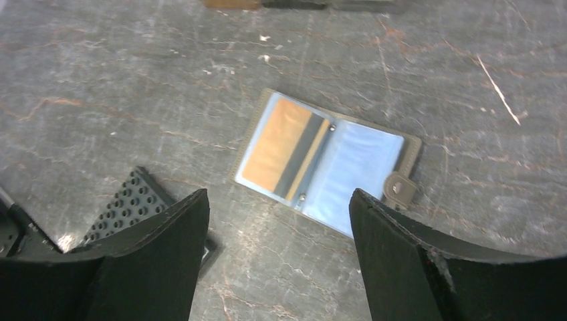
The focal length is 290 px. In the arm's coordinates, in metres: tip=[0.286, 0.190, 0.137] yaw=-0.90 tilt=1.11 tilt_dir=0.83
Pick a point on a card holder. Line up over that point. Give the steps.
Card holder: at (315, 153)
Going straight down, the gripper lands at: (319, 204)
Error right in the picture: about -0.003 m
Error up in the picture: about 0.047 m
Picture right, in the arm's axes = (cos(yaw), sin(yaw)) = (cos(-0.90), sin(-0.90)) = (0.622, -0.783)
Picture up, in the arm's axes = (-sin(yaw), cos(yaw)) = (0.783, 0.622)
Move = error right * picture right + error up * picture up = -0.003 * (0.622, -0.783) + 0.047 * (0.783, 0.622) = (0.035, 0.032) m
Goal = tip + move = (0.286, 0.190) + (0.035, 0.032) = (0.321, 0.222) m
Distance to move = sqrt(0.035^2 + 0.032^2) = 0.047 m
Lined up already (within 0.02 m)? 0.047 >= 0.02, so no
